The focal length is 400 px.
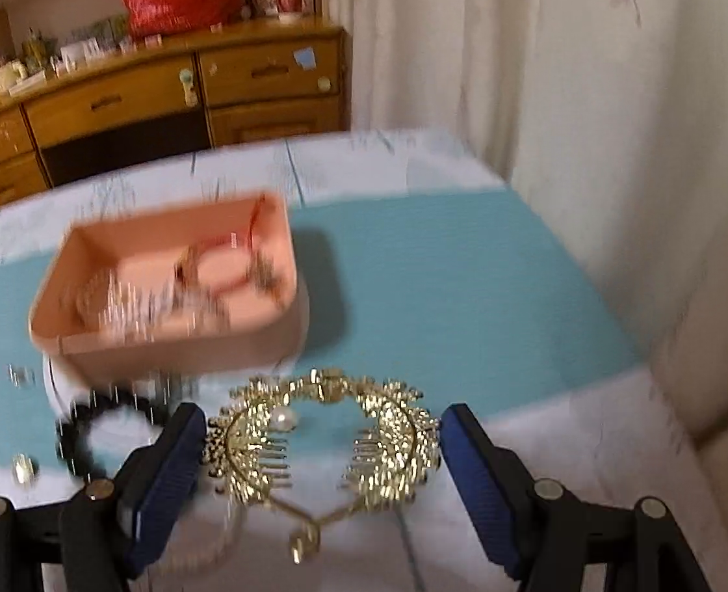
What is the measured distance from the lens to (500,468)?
0.084 metres

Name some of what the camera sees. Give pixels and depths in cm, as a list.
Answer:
- gold pearl-set hair comb (322, 434): 20.5 cm
- pink tray (279, 336): 21.7 cm

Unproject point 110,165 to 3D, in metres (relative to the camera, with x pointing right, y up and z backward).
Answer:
(-0.752, 0.402, -0.975)

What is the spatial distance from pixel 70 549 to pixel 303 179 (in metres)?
0.376

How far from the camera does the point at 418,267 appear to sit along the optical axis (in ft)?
0.985

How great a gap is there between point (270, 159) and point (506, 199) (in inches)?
10.06

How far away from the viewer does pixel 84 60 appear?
0.743 metres

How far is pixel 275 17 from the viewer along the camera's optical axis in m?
0.959

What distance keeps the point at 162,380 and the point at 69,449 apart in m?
0.074

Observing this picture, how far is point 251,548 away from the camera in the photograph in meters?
0.158

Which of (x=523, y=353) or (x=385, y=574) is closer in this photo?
(x=385, y=574)

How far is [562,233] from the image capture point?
0.333m

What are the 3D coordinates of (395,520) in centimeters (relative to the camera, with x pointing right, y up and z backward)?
(1.8, -11.0, -17.4)

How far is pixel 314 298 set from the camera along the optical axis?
273 mm

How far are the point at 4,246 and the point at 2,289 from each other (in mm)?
87

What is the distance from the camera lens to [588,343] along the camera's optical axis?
0.255 m

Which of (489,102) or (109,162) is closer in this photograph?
(489,102)
